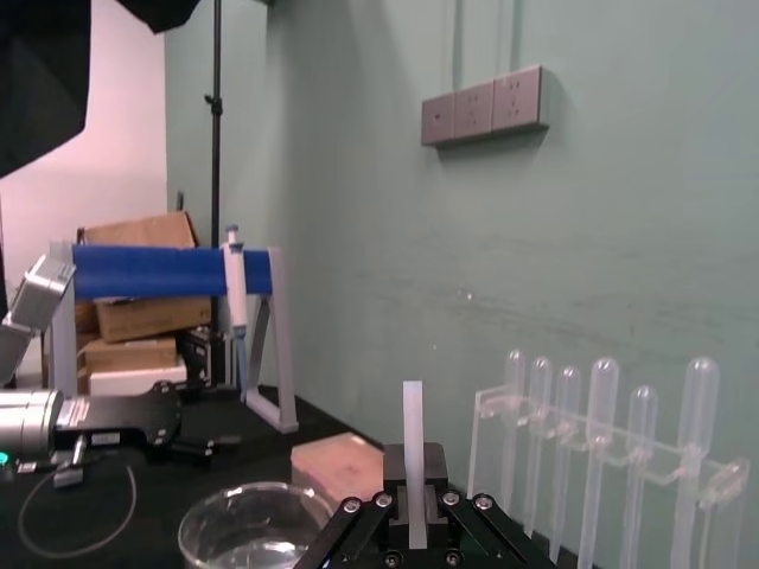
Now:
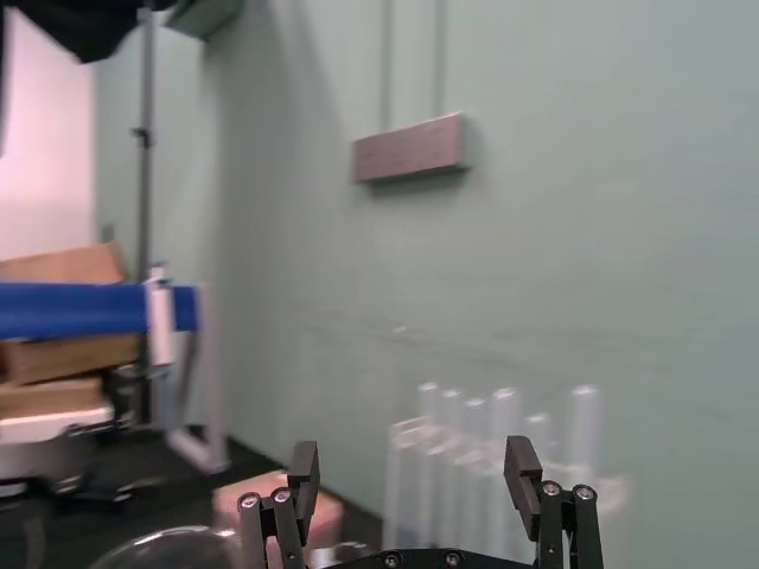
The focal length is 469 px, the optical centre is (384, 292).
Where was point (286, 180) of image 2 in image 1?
[352, 145]
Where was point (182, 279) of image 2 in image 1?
[252, 244]
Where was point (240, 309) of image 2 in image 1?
[306, 275]
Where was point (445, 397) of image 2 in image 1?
[533, 366]
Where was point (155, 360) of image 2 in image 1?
[233, 322]
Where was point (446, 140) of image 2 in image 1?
[524, 96]
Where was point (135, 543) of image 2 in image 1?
[224, 495]
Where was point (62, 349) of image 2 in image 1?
[143, 310]
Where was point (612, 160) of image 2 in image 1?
[719, 111]
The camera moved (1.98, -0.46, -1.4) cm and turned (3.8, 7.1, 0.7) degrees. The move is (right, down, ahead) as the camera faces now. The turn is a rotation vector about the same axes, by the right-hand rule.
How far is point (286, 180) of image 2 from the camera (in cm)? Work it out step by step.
Match in image 1: (352, 145)
Lens distortion: small
With the camera's turn undone = (352, 145) rotated by (-3.8, -7.1, -0.7) degrees = (292, 177)
Shift in x = 292 − 286 = 6 px, too small to triangulate
Depth ≈ 119.9 cm
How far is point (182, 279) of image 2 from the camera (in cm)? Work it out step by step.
Match in image 1: (252, 244)
Lens distortion: small
With the camera's turn undone = (252, 244) rotated by (-3.8, -7.1, -0.7) degrees = (187, 276)
Shift in x = 187 − 182 = 5 px, too small to triangulate
Depth ≈ 166.0 cm
